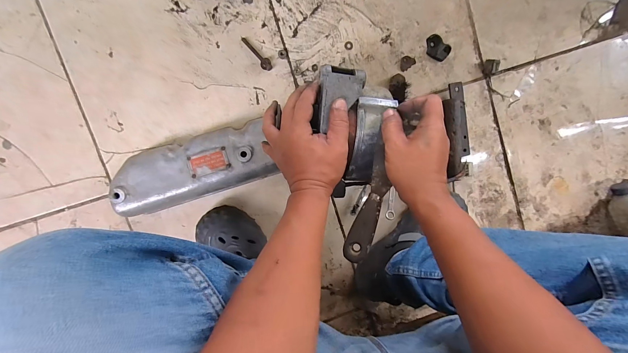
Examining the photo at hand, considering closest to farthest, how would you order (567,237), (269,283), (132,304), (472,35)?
(132,304) < (269,283) < (567,237) < (472,35)

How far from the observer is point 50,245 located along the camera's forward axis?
16.7 cm

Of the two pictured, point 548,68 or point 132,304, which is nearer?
point 132,304

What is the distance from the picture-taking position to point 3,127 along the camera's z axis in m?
0.489

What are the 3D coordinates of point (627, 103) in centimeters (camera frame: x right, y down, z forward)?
(73.1, -17.0, 62.0)

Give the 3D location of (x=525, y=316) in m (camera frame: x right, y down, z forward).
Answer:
(0.164, 0.108, 0.206)

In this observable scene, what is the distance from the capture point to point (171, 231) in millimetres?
538

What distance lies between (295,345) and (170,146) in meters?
0.409

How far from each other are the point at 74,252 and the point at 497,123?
72.9 centimetres

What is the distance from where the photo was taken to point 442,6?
22.09 inches

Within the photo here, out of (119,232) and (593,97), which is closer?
(119,232)

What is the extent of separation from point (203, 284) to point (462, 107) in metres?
0.569

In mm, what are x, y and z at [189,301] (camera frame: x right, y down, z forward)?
(-94, 94, 200)

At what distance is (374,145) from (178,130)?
0.391 metres

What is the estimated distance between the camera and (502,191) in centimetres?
61.3

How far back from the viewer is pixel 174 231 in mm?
541

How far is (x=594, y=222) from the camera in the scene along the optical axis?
2.090ft

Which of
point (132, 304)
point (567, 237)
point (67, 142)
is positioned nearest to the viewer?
point (132, 304)

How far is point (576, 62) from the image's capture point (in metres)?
0.598

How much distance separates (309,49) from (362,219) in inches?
14.94

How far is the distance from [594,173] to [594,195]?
0.178ft

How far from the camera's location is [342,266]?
59.1 cm

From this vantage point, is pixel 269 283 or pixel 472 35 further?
pixel 472 35
